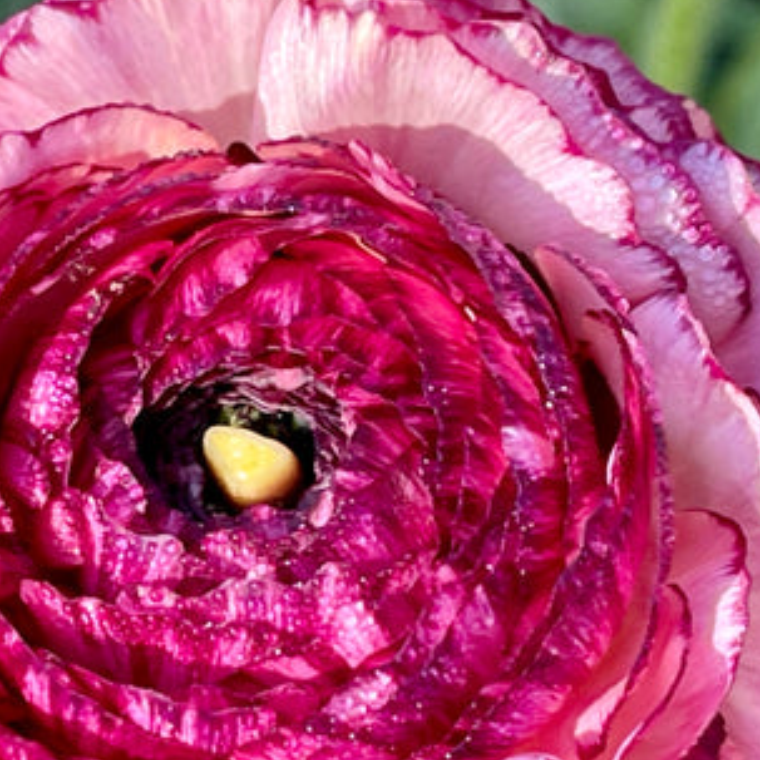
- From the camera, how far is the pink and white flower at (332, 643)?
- 19.6 cm or so.
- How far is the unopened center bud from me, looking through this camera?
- Looks like 20.6 cm.
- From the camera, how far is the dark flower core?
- 21.3 cm or so.
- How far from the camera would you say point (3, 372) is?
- Point (3, 372) sits about 20.8 cm away.
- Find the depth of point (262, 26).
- 21.3 cm.
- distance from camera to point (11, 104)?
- Roughly 20.9 cm.
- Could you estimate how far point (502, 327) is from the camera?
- I'd say 19.8 cm.
